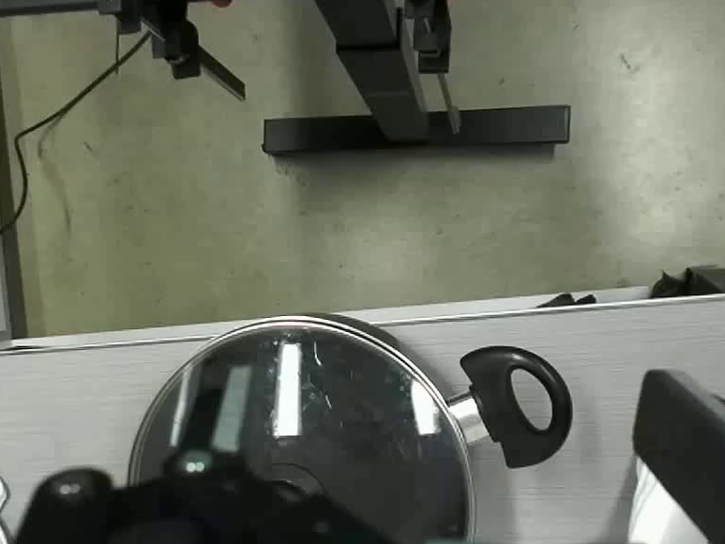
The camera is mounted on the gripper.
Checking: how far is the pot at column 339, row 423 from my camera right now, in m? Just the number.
0.505
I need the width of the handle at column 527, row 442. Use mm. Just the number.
60
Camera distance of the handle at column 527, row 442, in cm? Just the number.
44.8
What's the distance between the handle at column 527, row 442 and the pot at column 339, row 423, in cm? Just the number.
13.3
